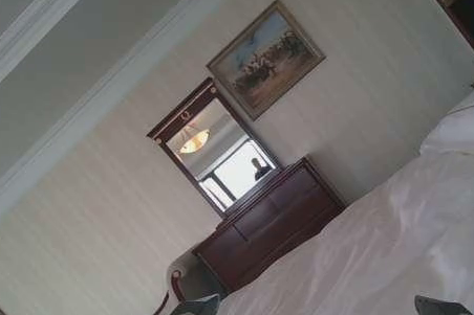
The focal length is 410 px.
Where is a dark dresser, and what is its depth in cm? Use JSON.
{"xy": [289, 208], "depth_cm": 309.9}
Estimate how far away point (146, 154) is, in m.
3.613
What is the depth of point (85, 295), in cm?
387.9
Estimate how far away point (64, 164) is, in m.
3.681
